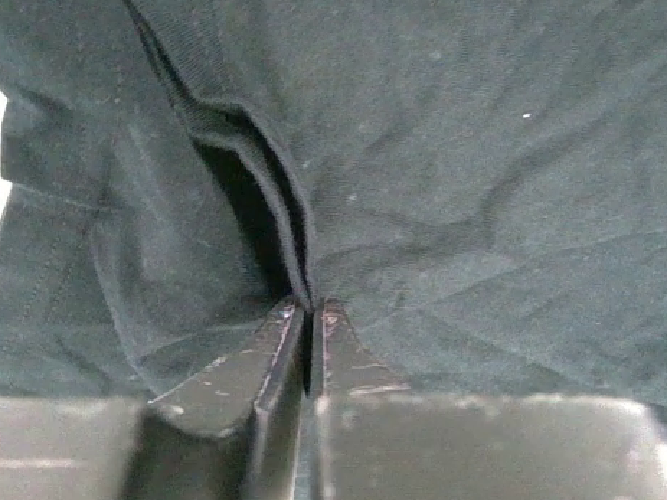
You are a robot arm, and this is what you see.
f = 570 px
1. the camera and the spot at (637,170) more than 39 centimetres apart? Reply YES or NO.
NO.
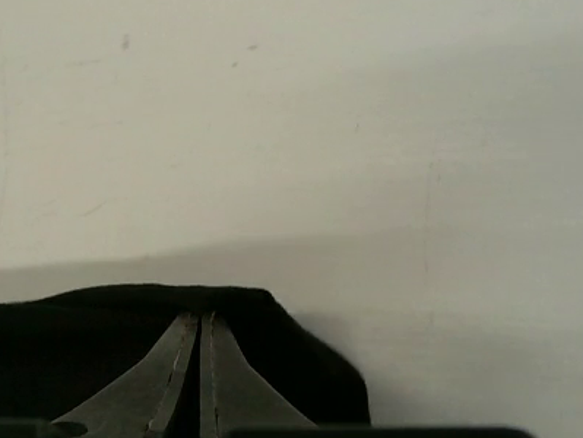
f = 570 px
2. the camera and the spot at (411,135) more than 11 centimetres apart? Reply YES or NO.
YES.
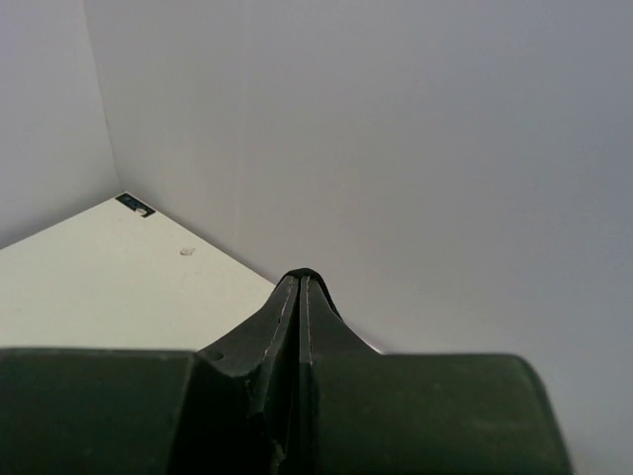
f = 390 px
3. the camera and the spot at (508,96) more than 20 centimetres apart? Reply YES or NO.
YES.
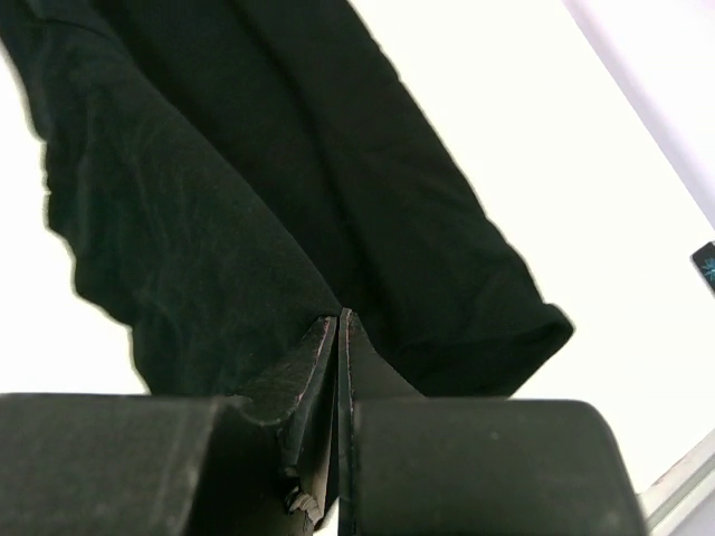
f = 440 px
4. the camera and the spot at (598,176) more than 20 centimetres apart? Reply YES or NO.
YES.
